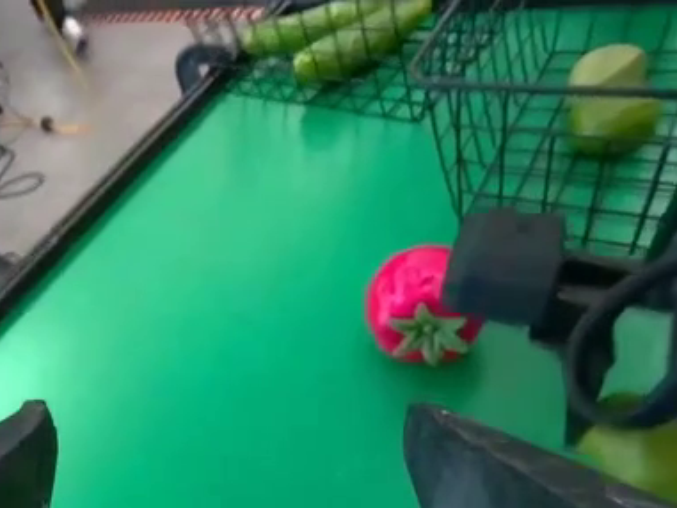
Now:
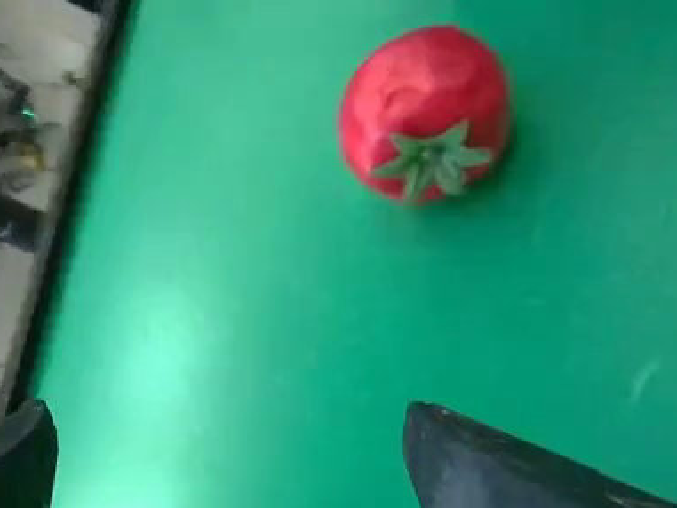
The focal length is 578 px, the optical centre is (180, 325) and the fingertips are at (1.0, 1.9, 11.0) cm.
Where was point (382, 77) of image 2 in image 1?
[421, 264]
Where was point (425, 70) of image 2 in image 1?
[444, 272]
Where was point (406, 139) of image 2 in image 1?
[424, 310]
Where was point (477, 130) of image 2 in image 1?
[468, 327]
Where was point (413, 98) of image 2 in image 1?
[437, 286]
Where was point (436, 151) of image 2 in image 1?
[433, 329]
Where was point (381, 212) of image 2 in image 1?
[363, 356]
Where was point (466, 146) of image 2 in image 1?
[456, 334]
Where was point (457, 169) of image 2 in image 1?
[440, 348]
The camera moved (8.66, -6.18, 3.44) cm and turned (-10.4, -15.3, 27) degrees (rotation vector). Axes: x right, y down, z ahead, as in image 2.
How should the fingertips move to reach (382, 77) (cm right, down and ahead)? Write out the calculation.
In image 1: (421, 264)
Lens distortion: small
Without the rotation = (421, 264) rotated by (10.4, 15.3, -27) degrees = (548, -31)
Shift in x = 548 - 382 = 166 px
Pixels from centre = 548 - 180 = 368 px
Depth = (focal length * move right - pixels from centre * move ahead) / shift = (578 * 8.66 - 368 * 3.44) / 166 = (5005.48 - 1265.92) / 166 = 3739.56 / 166 = 22.5 cm
Right of the camera ≈ 7.9 cm
Down from the camera ≈ -9.8 cm
Offset = (right, down, depth) - fingertips = (7.9, -9.8, 22.5) - (1.0, 1.9, 11.0) = (6.9, -11.7, 11.5) cm
If I closed now, would that point be between the fingertips? no
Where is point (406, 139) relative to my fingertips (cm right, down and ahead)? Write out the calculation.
In image 1: (424, 310)
Lens distortion: small
Without the rotation = (424, 310) rotated by (10.4, 15.3, -27) degrees = (574, 20)
Shift in x = 574 - 406 = 168 px
Pixels from centre = 574 - 180 = 394 px
Depth = (focal length * move right - pixels from centre * move ahead) / shift = (578 * 8.66 - 394 * 3.44) / 168 = (5005.48 - 1355.36) / 168 = 3650.12 / 168 = 21.7 cm
Right of the camera = (x - centre x) * depth / focal length = (406 - 180) * 21.7 / 578 = 8.5 cm
Down from the camera = (y - centre y) * depth / focal length = (139 - 325) * 21.7 / 578 = -7.0 cm
Offset = (right, down, depth) - fingertips = (8.5, -7.0, 21.7) - (1.0, 1.9, 11.0) = (7.5, -8.9, 10.7) cm
If I closed now, would that point be between the fingertips? no
